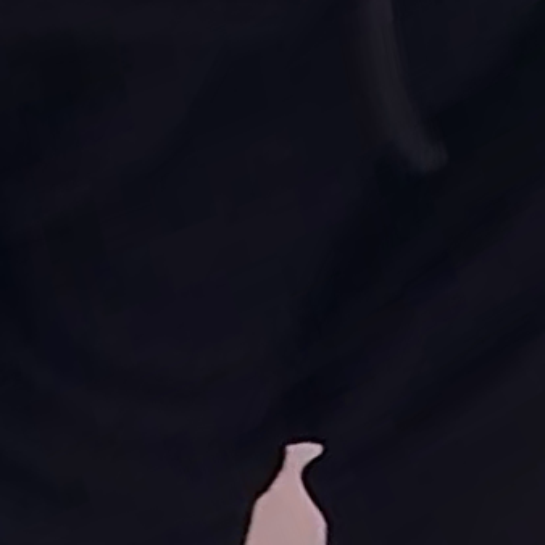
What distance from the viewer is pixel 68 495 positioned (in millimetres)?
286

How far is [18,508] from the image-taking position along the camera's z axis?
29.0cm

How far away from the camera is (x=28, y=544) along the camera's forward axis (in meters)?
0.288

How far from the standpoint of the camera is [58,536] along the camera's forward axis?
0.937 ft

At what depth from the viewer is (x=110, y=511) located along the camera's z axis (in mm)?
287
